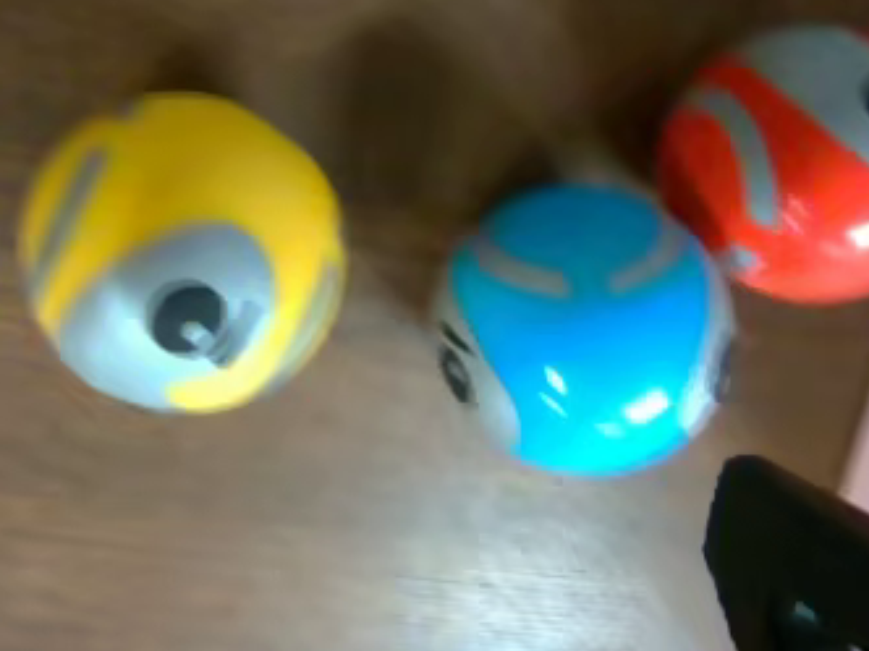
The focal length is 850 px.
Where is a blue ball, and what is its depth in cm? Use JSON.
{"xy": [587, 322], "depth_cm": 15.4}
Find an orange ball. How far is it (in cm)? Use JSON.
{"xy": [815, 137], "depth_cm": 16.0}
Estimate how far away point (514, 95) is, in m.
0.20
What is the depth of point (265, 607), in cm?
21.1
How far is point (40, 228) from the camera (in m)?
0.14
